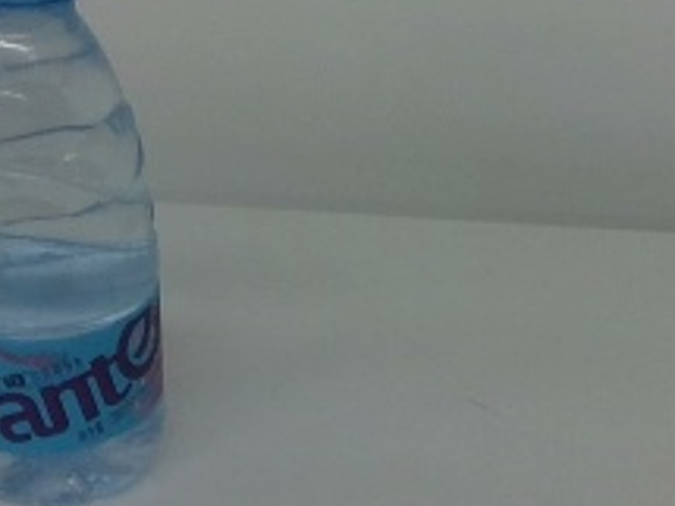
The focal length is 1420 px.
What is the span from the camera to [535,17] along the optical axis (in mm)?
616

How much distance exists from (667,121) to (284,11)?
179mm

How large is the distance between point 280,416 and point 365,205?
7.90 inches

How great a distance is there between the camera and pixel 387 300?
55.3 centimetres

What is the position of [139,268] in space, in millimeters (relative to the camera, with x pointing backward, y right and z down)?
(-420, -58, 5)

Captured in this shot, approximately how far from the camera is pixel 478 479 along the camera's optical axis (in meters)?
0.453

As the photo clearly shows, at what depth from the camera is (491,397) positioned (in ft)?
1.621

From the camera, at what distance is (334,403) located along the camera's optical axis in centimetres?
48.6

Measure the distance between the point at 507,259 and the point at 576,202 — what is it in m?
0.083

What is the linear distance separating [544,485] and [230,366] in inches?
4.79

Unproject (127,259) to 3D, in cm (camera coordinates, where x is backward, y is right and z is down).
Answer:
(-41.3, -6.1, 0.2)

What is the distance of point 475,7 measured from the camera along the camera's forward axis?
2.017 feet

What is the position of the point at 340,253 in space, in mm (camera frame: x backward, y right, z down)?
(-587, 1, 0)

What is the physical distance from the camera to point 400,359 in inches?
20.18

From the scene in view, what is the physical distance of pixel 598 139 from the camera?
2.101 ft

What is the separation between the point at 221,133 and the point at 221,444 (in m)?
0.221

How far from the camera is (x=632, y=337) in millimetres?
533

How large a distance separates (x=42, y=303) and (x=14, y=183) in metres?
0.035
